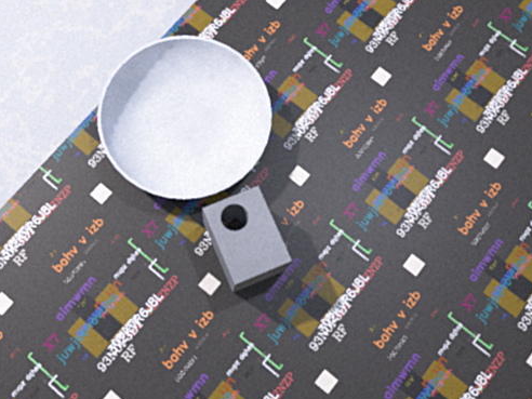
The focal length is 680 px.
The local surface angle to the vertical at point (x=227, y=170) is 50 degrees.
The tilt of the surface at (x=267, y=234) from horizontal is 0 degrees.
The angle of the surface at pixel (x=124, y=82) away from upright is 43 degrees.
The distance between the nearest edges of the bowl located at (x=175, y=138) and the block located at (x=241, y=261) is 16 mm.
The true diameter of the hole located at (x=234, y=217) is 28 mm.
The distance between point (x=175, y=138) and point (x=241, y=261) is 173 mm.
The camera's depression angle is 75 degrees.
